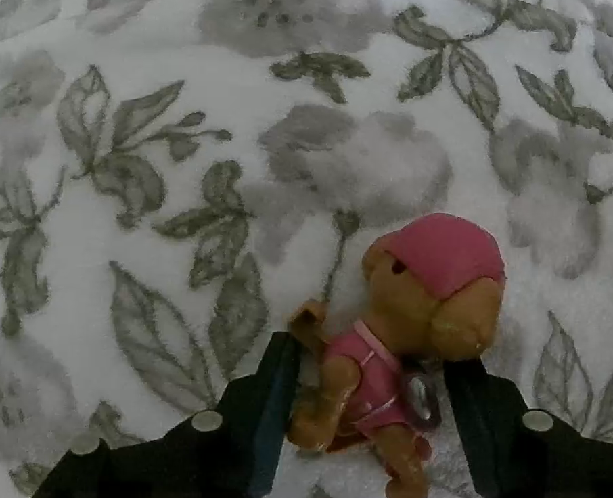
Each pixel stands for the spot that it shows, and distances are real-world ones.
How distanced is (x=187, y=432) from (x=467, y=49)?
162mm

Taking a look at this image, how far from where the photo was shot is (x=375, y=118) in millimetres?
139

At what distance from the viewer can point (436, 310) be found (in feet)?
0.314

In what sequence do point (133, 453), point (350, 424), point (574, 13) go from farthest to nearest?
point (574, 13), point (350, 424), point (133, 453)

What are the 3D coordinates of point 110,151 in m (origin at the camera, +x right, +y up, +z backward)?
(-0.073, 0.035, -0.138)

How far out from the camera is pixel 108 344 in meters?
0.125

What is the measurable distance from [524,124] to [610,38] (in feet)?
0.257

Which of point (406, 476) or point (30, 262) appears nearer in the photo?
point (406, 476)

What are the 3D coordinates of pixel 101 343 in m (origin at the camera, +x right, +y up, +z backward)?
(-0.070, -0.031, -0.125)

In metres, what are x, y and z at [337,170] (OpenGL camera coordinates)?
(0.010, 0.026, -0.135)

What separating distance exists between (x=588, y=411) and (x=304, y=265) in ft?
0.377

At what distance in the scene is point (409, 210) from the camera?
13.2cm

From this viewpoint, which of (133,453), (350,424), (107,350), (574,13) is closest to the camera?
(133,453)

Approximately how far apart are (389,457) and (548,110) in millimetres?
140

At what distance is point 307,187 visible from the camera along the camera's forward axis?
134mm

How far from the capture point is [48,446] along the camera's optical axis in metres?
0.118

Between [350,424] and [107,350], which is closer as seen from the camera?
[350,424]

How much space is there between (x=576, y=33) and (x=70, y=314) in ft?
0.773

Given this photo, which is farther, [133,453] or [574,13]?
[574,13]

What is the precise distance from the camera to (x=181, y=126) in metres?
0.139

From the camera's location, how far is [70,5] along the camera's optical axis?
0.156m

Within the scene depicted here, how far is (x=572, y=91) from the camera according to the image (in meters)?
0.141

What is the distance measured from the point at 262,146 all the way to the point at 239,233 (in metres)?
0.031
